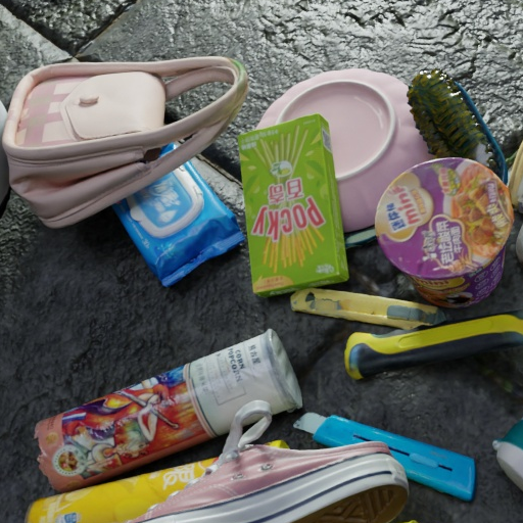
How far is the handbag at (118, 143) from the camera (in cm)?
90.8
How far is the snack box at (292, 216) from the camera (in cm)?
85.7
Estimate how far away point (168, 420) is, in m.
0.759
